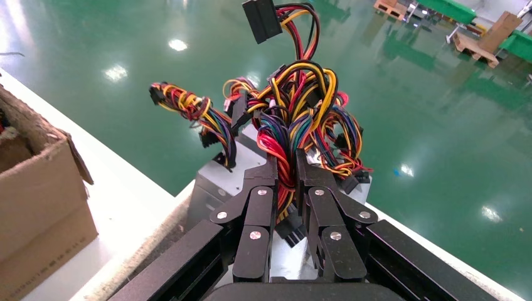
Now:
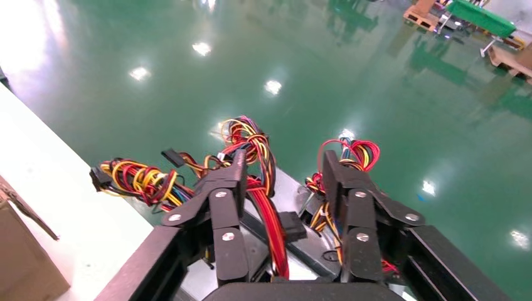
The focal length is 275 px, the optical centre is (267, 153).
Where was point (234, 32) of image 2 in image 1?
[213, 26]
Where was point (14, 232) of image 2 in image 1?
[68, 168]
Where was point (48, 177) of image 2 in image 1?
hidden
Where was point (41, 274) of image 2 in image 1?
[80, 215]
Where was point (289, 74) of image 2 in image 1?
[269, 65]
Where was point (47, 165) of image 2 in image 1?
hidden
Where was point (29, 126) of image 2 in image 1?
[39, 108]
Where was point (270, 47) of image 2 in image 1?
[249, 40]
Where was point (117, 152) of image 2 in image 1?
hidden
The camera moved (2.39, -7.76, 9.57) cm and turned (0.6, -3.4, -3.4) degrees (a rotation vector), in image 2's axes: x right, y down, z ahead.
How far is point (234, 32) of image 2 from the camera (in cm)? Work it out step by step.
Same point in image 1: (213, 26)
Lens distortion: small
Corrected for the turn = (213, 26) rotated by (-0.6, 3.4, 3.4) degrees = (237, 28)
Parallax in y = 28 − 32 = -4 px, too small to triangulate
Depth ≈ 270.1 cm
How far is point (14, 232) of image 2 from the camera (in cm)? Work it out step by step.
Same point in image 1: (68, 168)
Lens distortion: small
Corrected for the turn = (68, 168) rotated by (-0.6, 3.4, 3.4) degrees = (91, 159)
Parallax in x = 91 − 14 = 77 px
Pixels from centre = 91 − 267 = -176 px
Depth = (focal length × move right − pixels from centre × move ahead) / parallax = (275 × 2.39 − (-176) × 9.57) / 77 = (657.25 − (-1684.32)) / 77 = 2341.57 / 77 = 30.4 cm
